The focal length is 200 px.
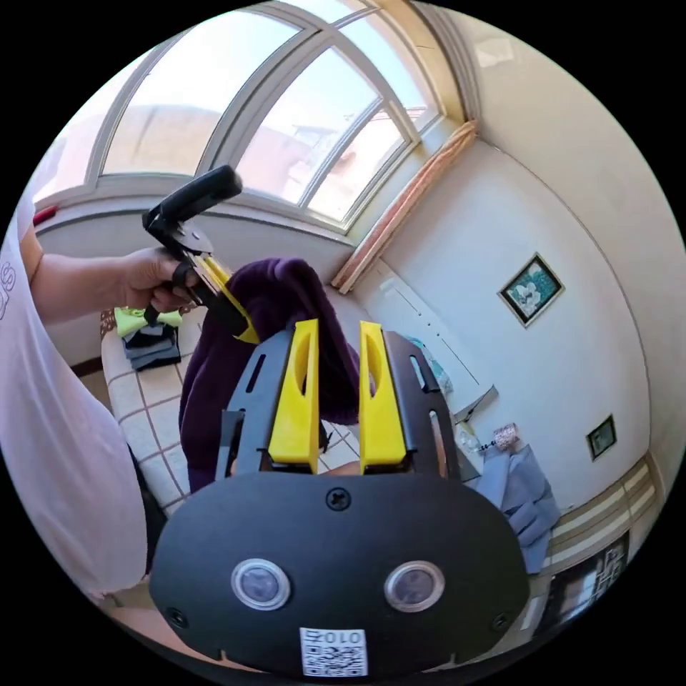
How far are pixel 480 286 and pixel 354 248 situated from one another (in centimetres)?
141.2

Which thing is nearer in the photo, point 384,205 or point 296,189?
point 296,189

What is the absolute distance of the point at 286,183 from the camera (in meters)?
1.16

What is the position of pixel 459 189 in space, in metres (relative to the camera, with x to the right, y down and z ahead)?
(1.257, -1.720, 1.526)

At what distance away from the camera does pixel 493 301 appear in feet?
5.59

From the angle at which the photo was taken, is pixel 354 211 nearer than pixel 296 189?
No

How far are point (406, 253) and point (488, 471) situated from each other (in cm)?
259.0

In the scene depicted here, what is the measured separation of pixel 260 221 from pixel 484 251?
6.829ft

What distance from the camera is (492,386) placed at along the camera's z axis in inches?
71.19

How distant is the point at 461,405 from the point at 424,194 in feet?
7.52

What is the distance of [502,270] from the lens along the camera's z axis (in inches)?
62.14

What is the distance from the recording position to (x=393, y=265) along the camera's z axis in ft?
7.11

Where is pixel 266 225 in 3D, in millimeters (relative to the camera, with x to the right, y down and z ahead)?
(-508, -817, 1123)

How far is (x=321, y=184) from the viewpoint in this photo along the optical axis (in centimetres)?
137.2

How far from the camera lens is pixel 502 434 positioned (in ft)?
5.53

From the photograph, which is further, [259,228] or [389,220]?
[389,220]

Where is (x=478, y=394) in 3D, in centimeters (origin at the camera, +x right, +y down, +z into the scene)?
(148.1, 49.2, 187.6)

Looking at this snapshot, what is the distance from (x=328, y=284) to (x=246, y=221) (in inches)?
49.88

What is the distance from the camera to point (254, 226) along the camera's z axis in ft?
3.50

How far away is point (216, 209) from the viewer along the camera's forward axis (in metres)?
0.82

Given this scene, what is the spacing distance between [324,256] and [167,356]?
5.125ft
